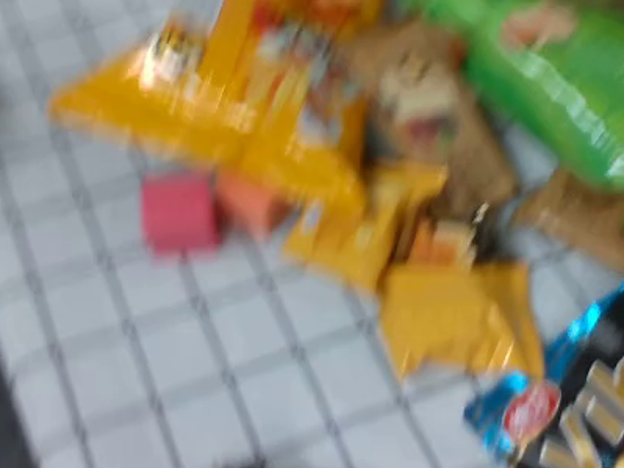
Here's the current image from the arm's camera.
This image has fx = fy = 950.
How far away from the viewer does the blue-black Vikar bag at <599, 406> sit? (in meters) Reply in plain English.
The estimated depth of the blue-black Vikar bag at <599, 406> from the camera is 0.470 meters.
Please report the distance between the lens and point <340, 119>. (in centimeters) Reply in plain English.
In this image, the depth of point <340, 119> is roughly 52.3 centimeters.
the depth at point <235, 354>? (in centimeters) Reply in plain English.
The camera is separated from point <235, 354> by 52.0 centimeters.
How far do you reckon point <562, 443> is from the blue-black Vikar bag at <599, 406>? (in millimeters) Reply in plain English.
The vector from point <562, 443> to the blue-black Vikar bag at <599, 406> has a length of 26 millimeters.
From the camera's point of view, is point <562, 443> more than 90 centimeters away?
No.
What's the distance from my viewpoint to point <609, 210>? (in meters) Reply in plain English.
The distance between the lens and point <609, 210> is 0.535 meters.
